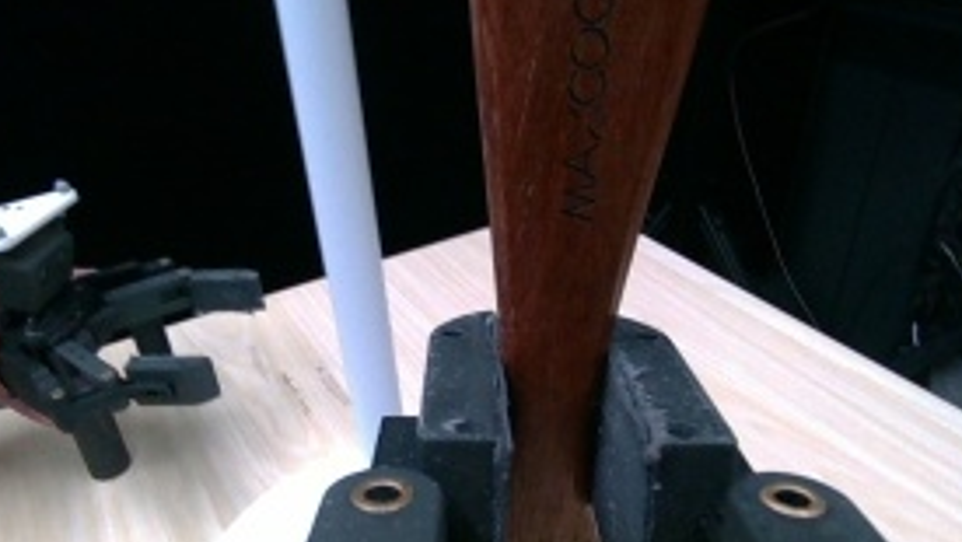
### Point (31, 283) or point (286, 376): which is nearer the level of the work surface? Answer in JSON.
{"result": "point (286, 376)"}

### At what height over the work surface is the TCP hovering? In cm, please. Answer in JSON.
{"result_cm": 25.2}

